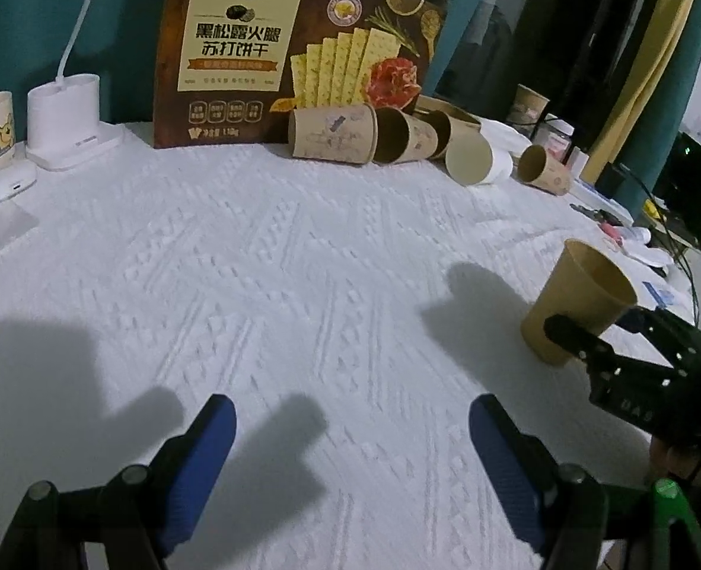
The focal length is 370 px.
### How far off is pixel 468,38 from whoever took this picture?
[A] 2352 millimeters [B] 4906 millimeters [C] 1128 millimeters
[C] 1128 millimeters

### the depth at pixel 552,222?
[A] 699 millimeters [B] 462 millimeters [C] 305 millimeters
[B] 462 millimeters

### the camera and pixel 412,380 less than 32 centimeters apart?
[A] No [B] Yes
[B] Yes

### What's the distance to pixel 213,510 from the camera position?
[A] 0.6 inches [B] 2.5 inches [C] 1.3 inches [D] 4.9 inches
[D] 4.9 inches

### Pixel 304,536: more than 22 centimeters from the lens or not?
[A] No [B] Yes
[A] No

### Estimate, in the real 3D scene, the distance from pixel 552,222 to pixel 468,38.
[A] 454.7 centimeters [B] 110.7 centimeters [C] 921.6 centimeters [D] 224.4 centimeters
[B] 110.7 centimeters

